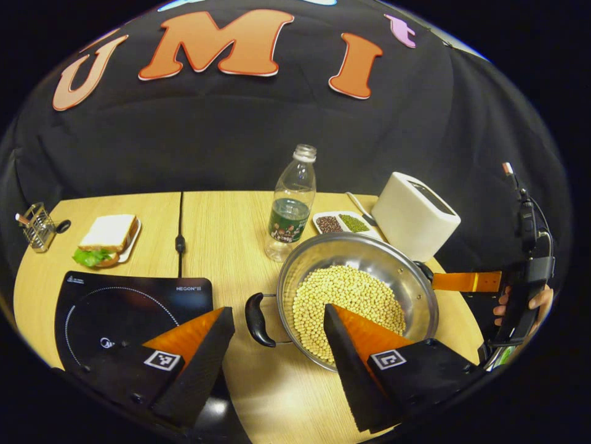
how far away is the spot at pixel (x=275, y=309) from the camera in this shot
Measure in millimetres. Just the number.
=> 280
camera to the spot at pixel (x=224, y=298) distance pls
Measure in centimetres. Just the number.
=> 26.9
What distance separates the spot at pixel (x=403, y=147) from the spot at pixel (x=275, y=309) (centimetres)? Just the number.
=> 62.4
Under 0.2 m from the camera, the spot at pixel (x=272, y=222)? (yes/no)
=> no
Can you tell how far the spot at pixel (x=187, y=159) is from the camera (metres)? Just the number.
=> 0.424
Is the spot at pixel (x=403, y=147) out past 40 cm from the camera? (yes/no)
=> yes
